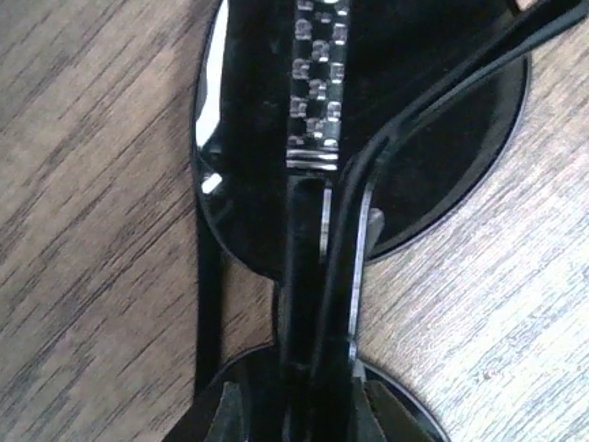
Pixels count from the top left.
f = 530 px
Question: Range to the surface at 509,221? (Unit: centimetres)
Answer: 10 centimetres

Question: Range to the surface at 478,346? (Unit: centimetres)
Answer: 10 centimetres

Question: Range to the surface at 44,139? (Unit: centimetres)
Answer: 10 centimetres

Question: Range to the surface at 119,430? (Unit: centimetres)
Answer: 11 centimetres

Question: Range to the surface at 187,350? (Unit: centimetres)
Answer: 10 centimetres

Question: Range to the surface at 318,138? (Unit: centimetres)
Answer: 8 centimetres

